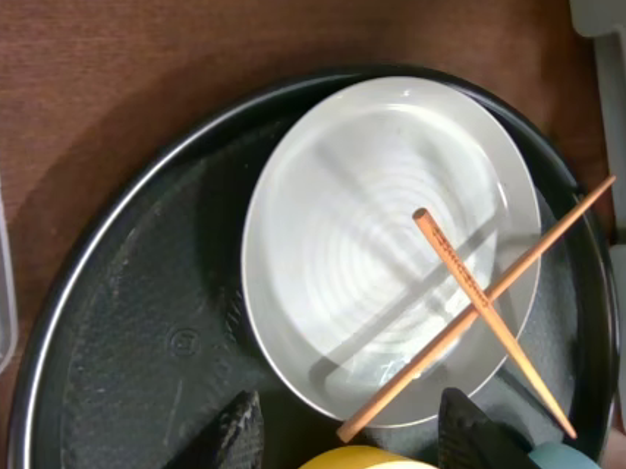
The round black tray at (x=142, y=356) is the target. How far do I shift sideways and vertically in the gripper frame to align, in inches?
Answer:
left: 3.8 inches, down: 2.7 inches
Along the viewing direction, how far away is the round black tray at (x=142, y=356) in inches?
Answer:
8.6 inches
